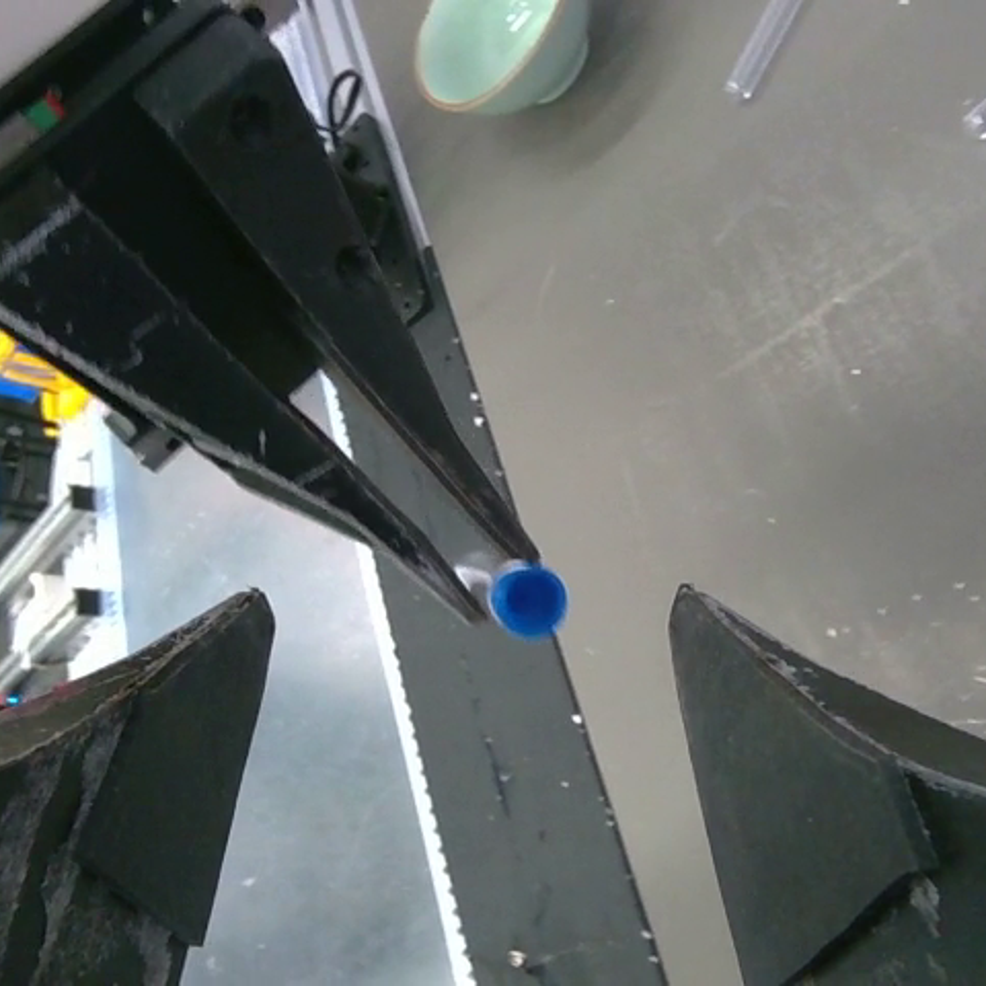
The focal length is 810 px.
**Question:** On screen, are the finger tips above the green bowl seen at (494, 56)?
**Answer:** No.

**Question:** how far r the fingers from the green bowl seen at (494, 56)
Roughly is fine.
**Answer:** It measures 45 centimetres.

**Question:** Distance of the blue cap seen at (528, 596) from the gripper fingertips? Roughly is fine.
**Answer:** The gap is 1 centimetre.

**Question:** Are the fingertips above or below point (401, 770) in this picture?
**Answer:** The fingertips appear above point (401, 770) in the picture.

